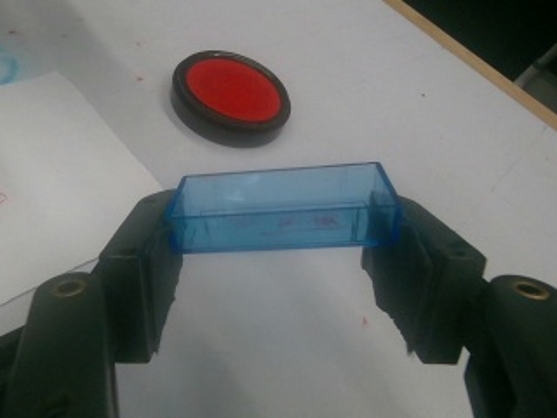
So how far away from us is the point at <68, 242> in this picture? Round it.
14 centimetres
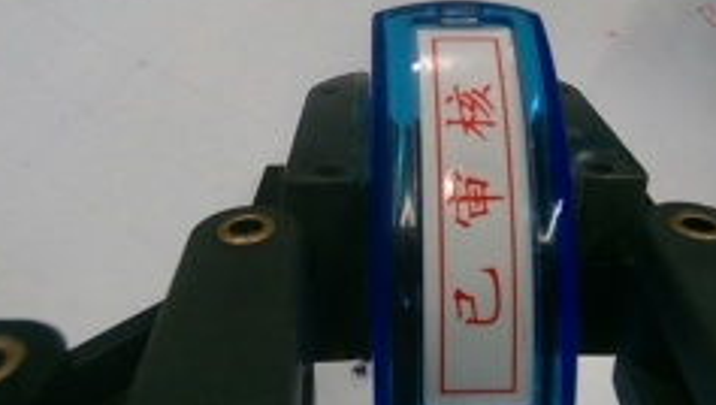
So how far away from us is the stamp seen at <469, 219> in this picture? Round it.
8 centimetres
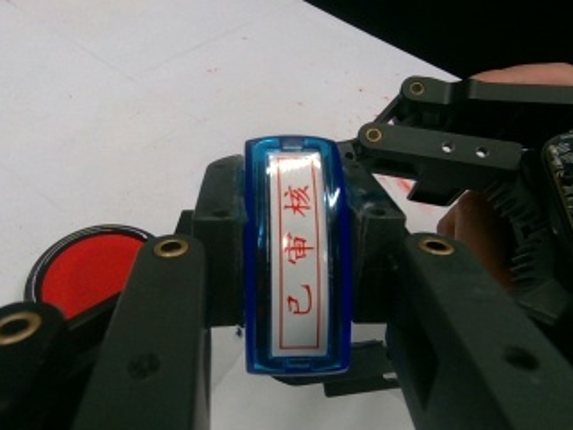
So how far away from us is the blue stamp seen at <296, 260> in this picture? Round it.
9 centimetres
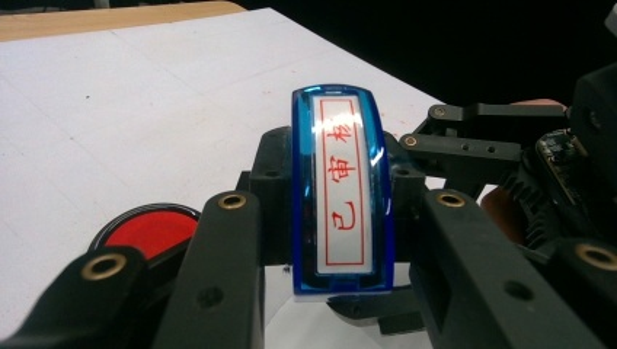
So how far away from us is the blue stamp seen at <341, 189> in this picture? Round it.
8 centimetres
